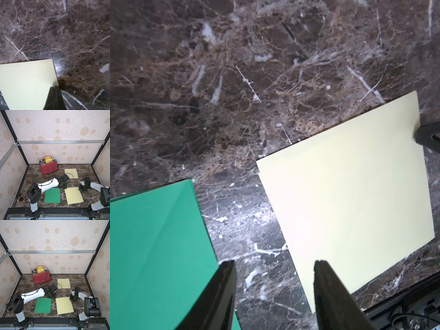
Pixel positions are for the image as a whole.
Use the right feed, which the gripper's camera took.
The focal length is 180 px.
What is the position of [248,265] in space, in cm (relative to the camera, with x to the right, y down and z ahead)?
(-2.9, 10.1, 19.8)

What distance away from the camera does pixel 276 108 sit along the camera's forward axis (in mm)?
174

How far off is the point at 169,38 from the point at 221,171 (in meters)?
0.106

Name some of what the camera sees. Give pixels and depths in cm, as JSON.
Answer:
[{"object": "cream paper", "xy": [349, 205], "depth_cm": 21.8}]

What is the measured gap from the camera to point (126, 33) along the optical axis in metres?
0.134

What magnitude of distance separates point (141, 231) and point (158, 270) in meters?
0.040

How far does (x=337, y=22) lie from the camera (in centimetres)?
17.3

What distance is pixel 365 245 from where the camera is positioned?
237mm

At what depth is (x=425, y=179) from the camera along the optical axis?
242 mm

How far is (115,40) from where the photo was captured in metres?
0.134

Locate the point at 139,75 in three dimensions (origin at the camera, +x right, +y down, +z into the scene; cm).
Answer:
(-10.4, -6.4, 14.1)

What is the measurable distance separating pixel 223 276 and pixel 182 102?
0.427ft

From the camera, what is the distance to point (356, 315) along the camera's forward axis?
62 mm

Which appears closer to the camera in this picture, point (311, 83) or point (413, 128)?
point (311, 83)

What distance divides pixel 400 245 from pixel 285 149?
212 mm

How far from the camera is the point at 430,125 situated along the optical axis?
204 mm

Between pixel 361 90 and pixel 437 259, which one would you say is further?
pixel 437 259

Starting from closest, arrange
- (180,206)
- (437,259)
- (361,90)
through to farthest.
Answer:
(180,206) → (361,90) → (437,259)
